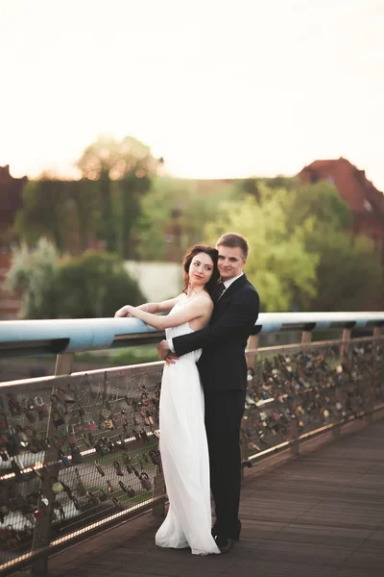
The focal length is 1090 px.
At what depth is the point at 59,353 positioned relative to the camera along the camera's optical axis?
17.0 feet

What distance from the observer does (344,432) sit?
10.8m

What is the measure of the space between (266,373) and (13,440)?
3795 millimetres

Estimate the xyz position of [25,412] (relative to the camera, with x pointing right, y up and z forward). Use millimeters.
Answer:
(-745, -552, 4879)

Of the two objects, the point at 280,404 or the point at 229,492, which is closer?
the point at 229,492

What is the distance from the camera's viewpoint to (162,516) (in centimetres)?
664

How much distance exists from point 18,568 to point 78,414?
787 millimetres

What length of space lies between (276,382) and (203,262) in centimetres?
288

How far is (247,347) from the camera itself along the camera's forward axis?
26.4 ft

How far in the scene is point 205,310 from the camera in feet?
19.2

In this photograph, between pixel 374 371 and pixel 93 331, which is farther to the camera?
pixel 374 371

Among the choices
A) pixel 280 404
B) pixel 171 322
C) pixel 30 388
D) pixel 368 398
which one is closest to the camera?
pixel 30 388

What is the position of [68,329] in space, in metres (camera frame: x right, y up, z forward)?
(-0.57, -0.19, 5.07)

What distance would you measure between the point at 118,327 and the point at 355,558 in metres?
1.74

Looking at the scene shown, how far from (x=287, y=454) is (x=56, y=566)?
411 cm

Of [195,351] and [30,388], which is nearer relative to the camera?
[30,388]

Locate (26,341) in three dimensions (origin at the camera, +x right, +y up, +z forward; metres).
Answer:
(-0.72, -0.23, 4.76)

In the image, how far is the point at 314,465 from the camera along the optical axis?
8.80 meters

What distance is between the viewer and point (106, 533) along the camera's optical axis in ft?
20.4

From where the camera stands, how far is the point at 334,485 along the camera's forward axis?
26.2 feet

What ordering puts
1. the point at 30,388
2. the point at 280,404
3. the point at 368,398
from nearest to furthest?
the point at 30,388
the point at 280,404
the point at 368,398

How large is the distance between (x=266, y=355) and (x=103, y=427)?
293 cm

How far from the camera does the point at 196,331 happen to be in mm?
5766
